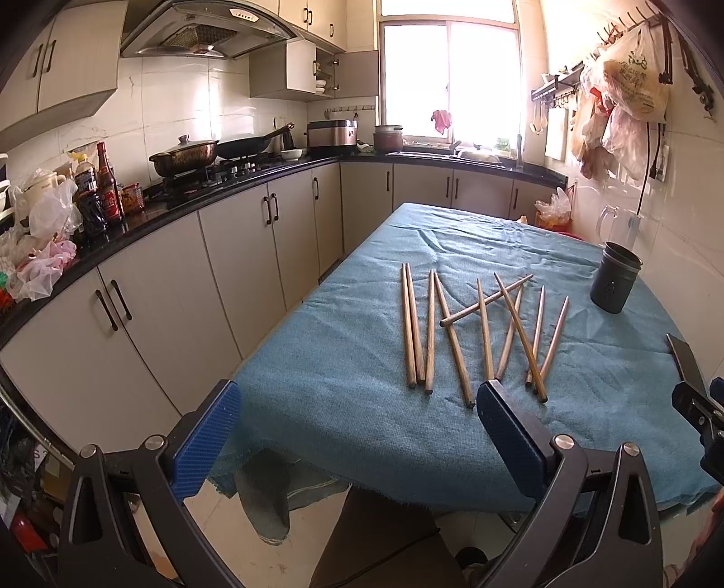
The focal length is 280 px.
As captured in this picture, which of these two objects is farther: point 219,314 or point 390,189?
point 390,189

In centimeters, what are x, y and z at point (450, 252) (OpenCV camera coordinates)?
(16.5, -8.8, 47.9)

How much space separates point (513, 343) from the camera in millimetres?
279

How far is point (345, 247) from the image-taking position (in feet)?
6.483

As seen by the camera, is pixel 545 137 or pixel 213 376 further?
pixel 545 137

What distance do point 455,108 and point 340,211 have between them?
1.236 metres

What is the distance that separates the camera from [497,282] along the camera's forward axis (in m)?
0.393

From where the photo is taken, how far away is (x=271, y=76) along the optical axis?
4.028 ft

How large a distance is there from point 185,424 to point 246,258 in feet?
3.540

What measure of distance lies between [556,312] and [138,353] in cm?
99.5

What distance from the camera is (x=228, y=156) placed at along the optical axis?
113.8cm

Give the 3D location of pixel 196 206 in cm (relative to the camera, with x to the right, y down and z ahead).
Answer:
(-52.4, -30.6, 74.3)

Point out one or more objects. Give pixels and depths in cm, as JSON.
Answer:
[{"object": "lidded pan", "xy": [183, 156], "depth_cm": 80.7}, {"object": "wok", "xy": [247, 147], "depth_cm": 112.7}]

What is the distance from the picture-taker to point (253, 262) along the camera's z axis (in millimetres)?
1096

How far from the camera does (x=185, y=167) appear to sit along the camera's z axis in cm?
84.8

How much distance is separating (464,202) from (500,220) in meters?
0.949

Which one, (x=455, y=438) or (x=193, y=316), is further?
(x=193, y=316)

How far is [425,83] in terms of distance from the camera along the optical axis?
1633 mm
